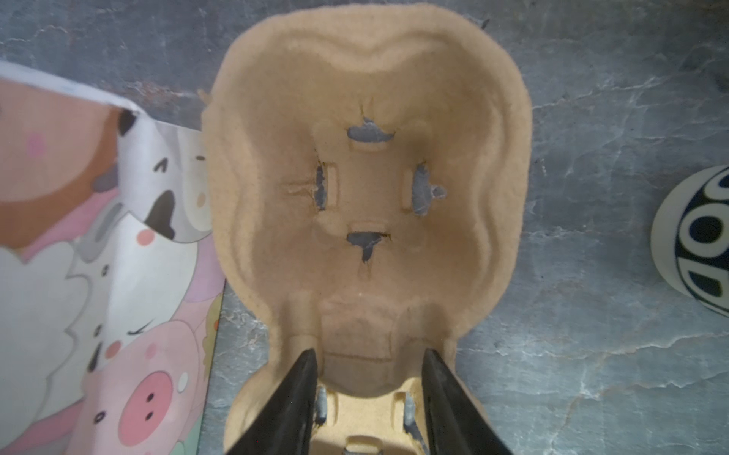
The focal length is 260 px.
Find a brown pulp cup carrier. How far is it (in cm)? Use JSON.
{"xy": [368, 112], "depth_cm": 10.6}
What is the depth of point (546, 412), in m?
0.136
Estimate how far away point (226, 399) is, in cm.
14.7
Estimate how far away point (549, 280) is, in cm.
12.8
